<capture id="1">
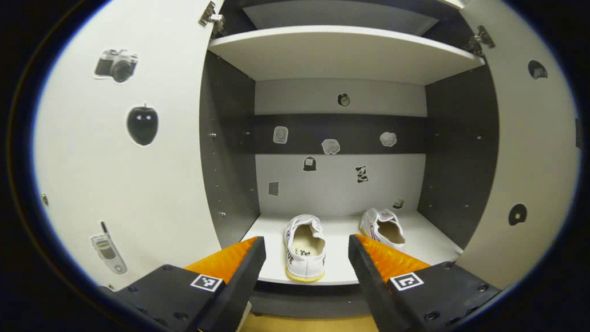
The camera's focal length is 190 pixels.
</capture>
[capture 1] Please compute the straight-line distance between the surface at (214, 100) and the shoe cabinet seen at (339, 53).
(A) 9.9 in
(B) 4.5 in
(A)
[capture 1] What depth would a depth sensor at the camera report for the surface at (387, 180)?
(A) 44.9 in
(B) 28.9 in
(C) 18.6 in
(C)
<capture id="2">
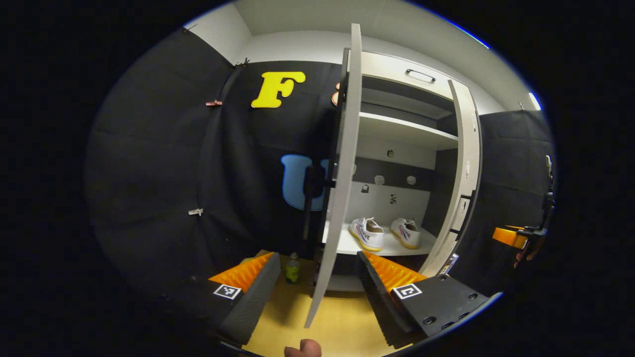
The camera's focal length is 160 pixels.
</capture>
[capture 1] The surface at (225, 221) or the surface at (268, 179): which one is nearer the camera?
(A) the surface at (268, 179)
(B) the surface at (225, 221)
(B)
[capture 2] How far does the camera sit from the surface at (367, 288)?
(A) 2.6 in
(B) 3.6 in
(B)
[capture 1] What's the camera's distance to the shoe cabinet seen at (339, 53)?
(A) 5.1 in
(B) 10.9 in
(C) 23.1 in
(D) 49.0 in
(B)
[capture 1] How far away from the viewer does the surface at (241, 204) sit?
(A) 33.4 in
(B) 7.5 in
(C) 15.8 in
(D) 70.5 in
(C)
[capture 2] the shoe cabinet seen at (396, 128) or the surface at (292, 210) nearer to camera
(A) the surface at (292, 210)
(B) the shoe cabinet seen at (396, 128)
(B)
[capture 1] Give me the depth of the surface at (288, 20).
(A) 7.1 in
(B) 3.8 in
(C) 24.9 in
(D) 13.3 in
(D)
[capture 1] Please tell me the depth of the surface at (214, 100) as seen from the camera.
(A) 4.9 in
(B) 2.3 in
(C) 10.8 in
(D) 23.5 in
(C)
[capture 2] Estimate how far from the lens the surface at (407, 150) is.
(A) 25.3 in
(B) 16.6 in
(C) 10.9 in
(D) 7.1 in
(A)
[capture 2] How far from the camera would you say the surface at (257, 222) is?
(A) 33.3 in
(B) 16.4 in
(A)
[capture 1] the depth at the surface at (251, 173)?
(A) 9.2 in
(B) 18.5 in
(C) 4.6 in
(B)
